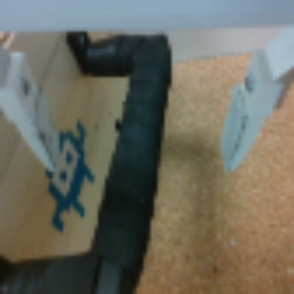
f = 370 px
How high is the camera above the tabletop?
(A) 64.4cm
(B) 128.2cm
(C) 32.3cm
(C)
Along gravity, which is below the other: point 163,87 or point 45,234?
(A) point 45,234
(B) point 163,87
(A)
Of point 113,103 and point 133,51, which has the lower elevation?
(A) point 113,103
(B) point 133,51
(A)
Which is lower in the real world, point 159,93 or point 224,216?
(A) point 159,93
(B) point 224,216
(B)
